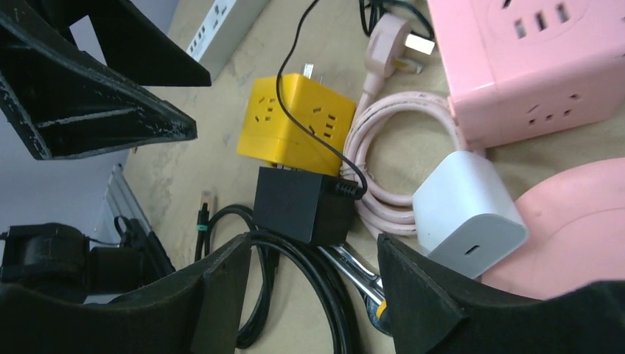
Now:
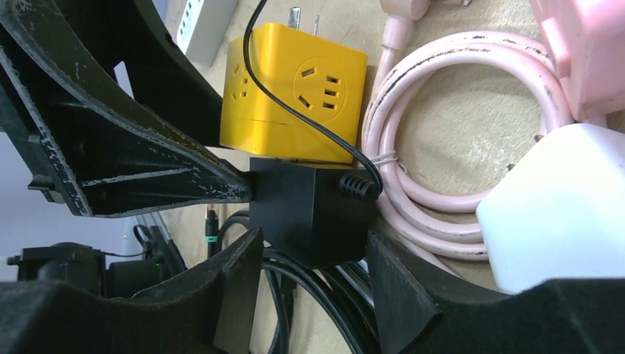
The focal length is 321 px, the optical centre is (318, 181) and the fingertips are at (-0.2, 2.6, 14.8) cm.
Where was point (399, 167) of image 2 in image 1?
[367, 175]
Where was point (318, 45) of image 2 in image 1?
[324, 92]
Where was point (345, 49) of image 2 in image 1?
[341, 97]
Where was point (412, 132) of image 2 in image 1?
[377, 152]
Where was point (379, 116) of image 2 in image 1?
[357, 138]
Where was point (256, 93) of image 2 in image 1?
[280, 119]
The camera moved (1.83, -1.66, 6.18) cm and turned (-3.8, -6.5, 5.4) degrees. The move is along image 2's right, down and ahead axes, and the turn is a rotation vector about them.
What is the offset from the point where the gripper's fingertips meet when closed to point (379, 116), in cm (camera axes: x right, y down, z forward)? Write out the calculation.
Match in image 1: (357, 138)
Lens distortion: small, but the point shifts too little to triangulate reliably
Depth by eye ~ 14.5 cm
Right of the camera = (x - centre x) * depth / focal length = (379 - 318) * 14.5 / 321 = 2.8 cm
Down from the camera = (y - centre y) * depth / focal length = (116 - 181) * 14.5 / 321 = -2.9 cm
From the fingertips = (right, down, depth) - fingertips = (2.8, -2.9, 14.5) - (-0.2, 2.6, 14.8) = (3.0, -5.5, -0.3) cm
Between the fingers? no
